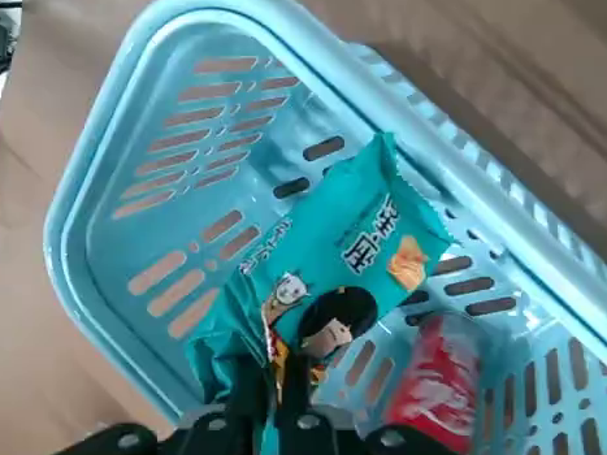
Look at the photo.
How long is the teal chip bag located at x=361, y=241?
about 3.5 inches
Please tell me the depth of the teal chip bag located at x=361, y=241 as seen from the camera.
about 6.0 inches
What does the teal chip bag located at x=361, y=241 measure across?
about 1.7 inches
